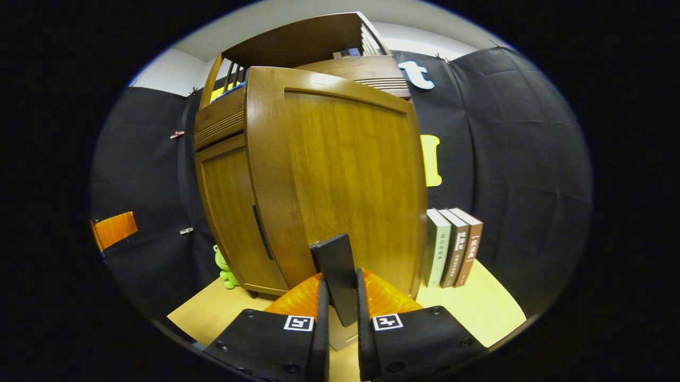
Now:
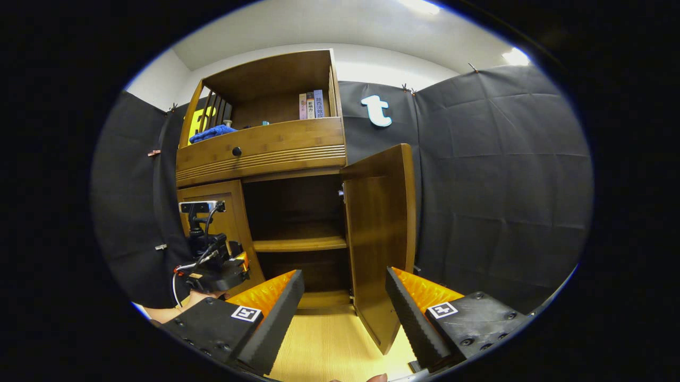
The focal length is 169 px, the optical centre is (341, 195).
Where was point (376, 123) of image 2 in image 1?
[418, 86]
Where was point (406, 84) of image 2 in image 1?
[438, 53]
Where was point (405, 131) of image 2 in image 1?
[449, 96]
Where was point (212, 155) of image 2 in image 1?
[236, 105]
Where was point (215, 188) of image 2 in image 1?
[240, 140]
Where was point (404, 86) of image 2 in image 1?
[436, 55]
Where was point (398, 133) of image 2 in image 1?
[443, 97]
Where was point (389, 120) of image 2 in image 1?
[431, 83]
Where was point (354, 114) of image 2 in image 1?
hidden
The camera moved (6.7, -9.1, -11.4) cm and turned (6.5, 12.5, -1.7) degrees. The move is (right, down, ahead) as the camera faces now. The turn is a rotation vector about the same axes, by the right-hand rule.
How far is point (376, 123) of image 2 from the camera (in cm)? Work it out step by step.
Match in image 1: (418, 86)
Lens distortion: too large to triangulate
Depth by eye ≈ 100.6 cm
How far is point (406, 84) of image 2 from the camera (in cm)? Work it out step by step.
Match in image 1: (438, 53)
Lens distortion: too large to triangulate
Depth by eye ≈ 107.8 cm
